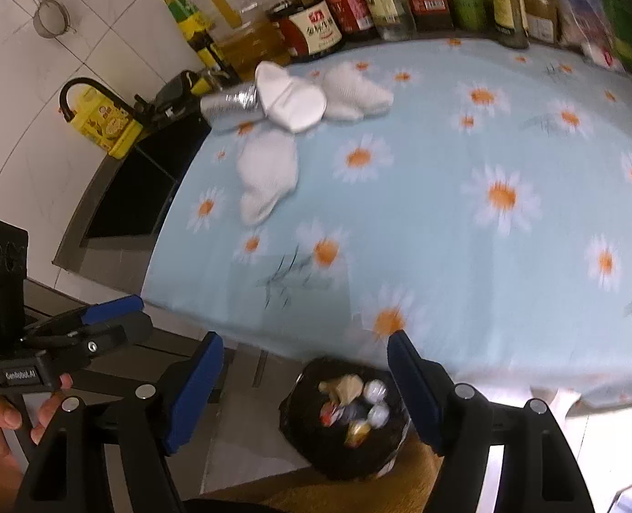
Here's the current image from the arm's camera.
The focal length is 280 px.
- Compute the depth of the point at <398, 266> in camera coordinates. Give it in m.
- Estimated at 0.192 m.
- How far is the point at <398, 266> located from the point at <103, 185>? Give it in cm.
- It comes to 76.3 cm.
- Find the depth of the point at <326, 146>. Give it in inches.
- I'd estimate 10.8 in.
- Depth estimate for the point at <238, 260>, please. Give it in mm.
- Depth: 255 mm.
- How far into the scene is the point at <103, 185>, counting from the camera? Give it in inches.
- Maybe 22.7 in.
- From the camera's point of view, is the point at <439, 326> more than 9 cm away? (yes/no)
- Yes.
